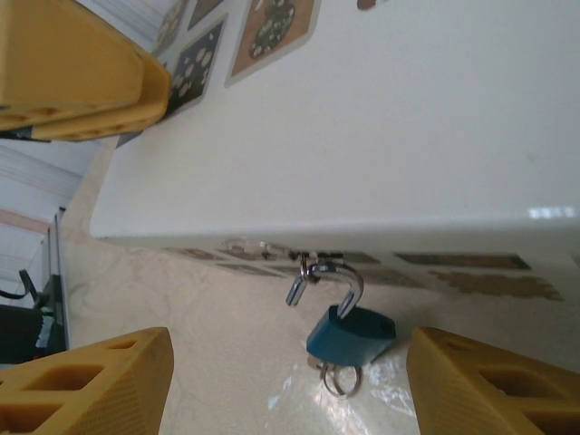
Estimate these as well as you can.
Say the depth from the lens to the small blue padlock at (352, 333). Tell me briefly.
Approximately 11.5 cm.
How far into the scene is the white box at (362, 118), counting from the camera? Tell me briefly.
Somewhere near 6.5 cm.
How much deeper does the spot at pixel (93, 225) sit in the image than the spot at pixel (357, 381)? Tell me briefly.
2.5 cm behind.
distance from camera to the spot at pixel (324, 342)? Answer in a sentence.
It's 11.9 cm away.
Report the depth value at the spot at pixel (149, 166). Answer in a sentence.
I'd estimate 13.6 cm.
